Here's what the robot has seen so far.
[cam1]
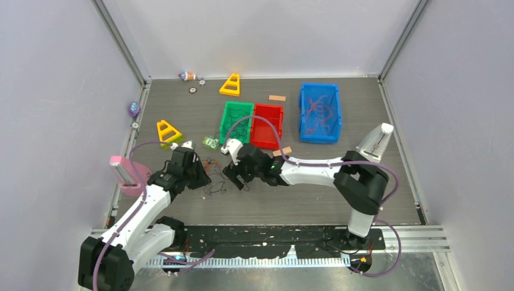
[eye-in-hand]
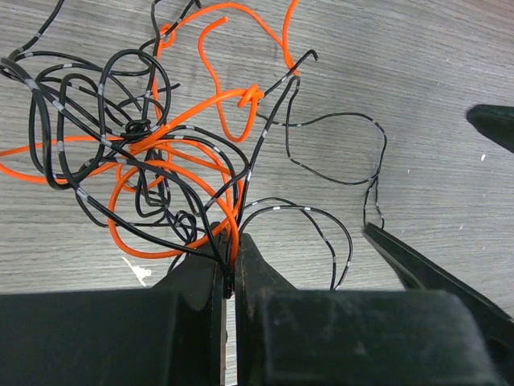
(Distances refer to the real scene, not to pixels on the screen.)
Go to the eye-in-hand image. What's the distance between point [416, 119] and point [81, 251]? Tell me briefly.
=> Somewhere around 22.8 cm.
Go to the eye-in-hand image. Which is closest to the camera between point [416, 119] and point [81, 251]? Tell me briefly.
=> Pretty sure it's point [81, 251].
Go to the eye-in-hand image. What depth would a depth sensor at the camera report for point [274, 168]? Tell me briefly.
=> 21.0 cm from the camera.
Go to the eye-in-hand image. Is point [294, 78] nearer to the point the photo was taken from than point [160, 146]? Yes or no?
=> No
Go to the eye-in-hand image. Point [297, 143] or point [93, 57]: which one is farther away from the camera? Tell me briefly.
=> The farther one is point [297, 143].
